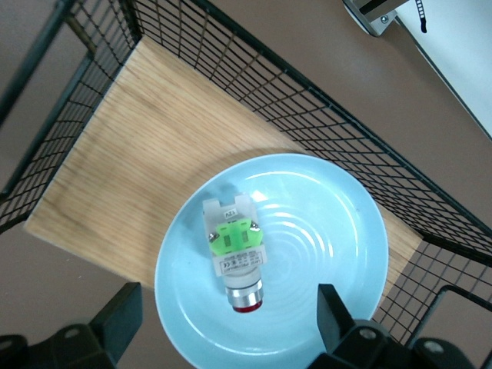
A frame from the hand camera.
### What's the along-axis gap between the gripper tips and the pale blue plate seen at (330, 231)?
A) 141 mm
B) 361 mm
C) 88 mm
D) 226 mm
C

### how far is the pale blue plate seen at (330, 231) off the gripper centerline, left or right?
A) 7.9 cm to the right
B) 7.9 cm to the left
A

